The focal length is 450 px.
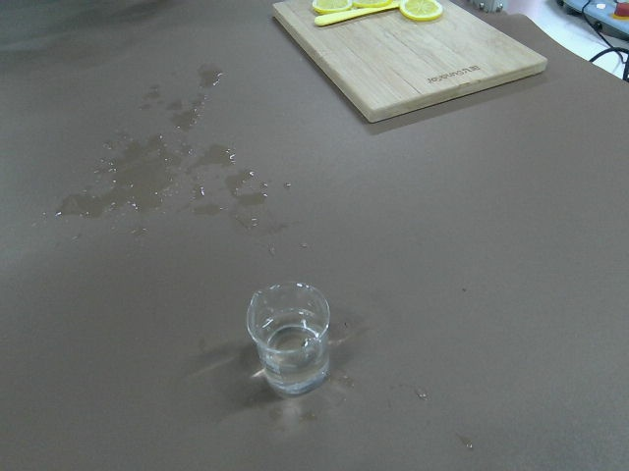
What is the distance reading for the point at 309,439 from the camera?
0.920 ft

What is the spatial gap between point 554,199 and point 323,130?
24.0 centimetres

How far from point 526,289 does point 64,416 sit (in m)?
0.337

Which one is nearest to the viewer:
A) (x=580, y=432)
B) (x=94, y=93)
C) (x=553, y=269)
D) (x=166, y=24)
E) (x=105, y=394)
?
(x=580, y=432)

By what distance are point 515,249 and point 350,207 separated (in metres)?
0.144

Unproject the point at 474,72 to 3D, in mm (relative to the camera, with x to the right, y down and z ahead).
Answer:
(184, -188, 527)

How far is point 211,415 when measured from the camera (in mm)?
293

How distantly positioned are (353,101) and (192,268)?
0.900ft

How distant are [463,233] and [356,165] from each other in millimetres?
128

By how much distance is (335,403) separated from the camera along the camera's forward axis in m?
0.294

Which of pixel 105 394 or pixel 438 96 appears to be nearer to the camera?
pixel 105 394

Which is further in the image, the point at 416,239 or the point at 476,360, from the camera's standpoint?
the point at 416,239

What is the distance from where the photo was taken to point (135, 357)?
0.323 m

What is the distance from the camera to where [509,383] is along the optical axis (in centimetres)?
29.8

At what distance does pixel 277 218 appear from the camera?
0.410 metres

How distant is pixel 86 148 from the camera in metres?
0.495

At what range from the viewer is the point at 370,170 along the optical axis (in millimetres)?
448

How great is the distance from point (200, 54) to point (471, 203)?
1.427ft

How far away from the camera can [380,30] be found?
0.614m

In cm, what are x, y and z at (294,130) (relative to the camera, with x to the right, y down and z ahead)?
(-2.3, -11.5, 50.0)

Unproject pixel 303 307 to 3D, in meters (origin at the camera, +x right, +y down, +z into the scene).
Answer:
(-0.008, 0.049, 0.301)

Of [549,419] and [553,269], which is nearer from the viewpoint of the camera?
[549,419]

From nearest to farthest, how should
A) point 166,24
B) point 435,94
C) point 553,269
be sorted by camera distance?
point 553,269 → point 435,94 → point 166,24
